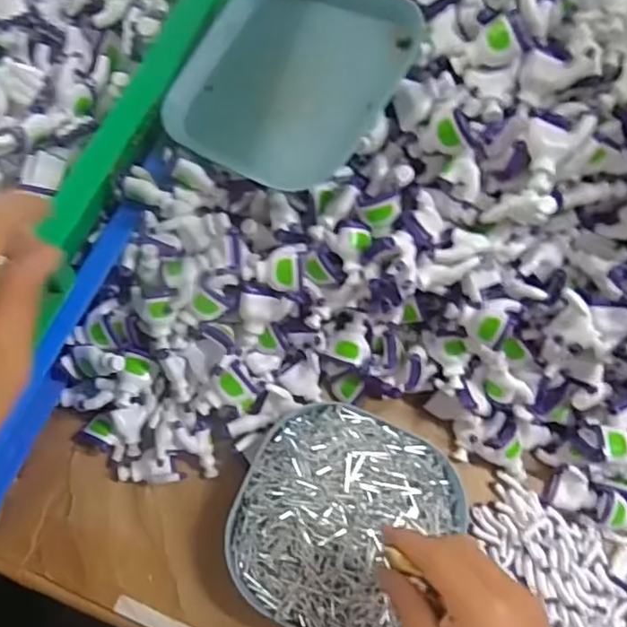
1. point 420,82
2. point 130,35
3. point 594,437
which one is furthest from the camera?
point 594,437

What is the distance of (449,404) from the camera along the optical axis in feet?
1.48

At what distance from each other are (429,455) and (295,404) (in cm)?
9.5

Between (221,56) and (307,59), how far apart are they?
62 millimetres

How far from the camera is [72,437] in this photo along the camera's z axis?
404 millimetres

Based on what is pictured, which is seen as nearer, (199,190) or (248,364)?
(199,190)

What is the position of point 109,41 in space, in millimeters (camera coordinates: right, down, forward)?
(-127, -167, 373)

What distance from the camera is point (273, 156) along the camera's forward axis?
38.4 centimetres

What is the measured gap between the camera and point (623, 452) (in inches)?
16.80

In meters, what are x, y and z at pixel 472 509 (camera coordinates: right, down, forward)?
(0.109, 0.139, 0.439)

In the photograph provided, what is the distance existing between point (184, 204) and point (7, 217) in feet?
0.59

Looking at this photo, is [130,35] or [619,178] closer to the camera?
[130,35]

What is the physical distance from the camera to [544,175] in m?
0.37

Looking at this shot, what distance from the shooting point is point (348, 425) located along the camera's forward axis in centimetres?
40.6

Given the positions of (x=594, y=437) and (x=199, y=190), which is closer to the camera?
(x=199, y=190)

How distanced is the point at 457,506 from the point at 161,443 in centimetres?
19.9

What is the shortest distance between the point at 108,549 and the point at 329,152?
0.952ft

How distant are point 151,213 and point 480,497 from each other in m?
0.30

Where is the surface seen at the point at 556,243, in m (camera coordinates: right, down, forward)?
(0.153, -0.044, 0.417)

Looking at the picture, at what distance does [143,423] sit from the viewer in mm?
405

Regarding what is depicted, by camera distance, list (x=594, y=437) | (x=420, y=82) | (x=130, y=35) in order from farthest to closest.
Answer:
(x=594, y=437) → (x=420, y=82) → (x=130, y=35)

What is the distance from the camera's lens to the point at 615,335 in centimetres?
41.2

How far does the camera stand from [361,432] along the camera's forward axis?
1.325 feet
